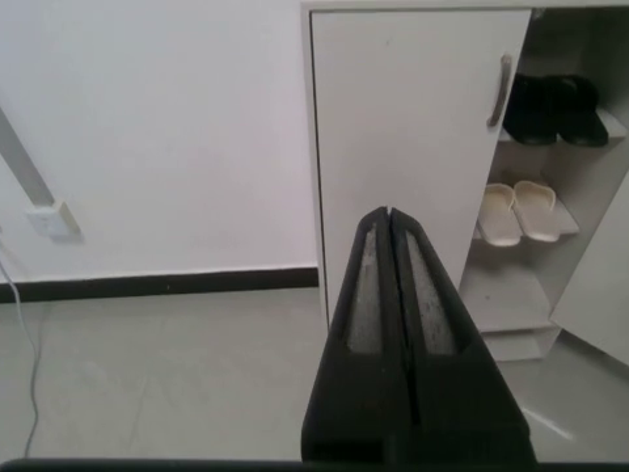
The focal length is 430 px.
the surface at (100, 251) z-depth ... 41.3 inches.
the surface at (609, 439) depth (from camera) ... 32.6 inches.
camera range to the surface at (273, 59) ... 29.6 inches.
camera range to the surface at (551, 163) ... 33.7 inches.
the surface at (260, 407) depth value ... 36.2 inches.
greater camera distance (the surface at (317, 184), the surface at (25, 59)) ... The surface at (25, 59).
